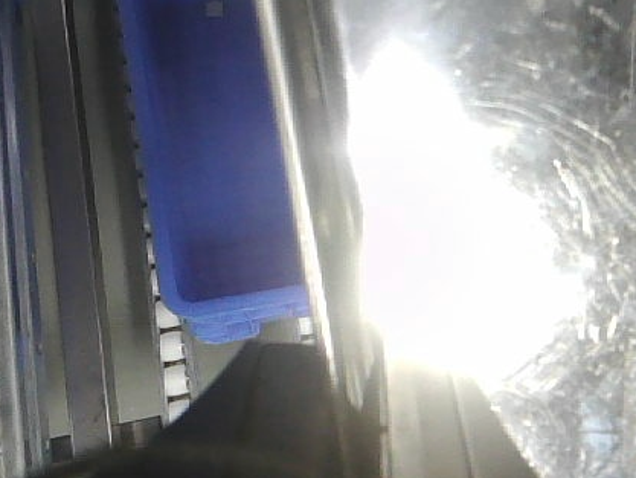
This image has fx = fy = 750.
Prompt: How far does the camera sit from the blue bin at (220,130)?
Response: The depth is 0.72m.

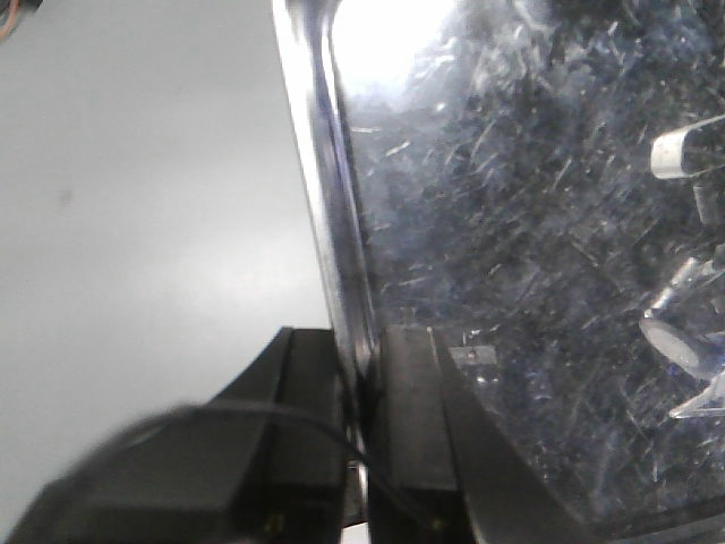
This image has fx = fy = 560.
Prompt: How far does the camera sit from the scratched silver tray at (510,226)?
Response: The depth is 0.17m.

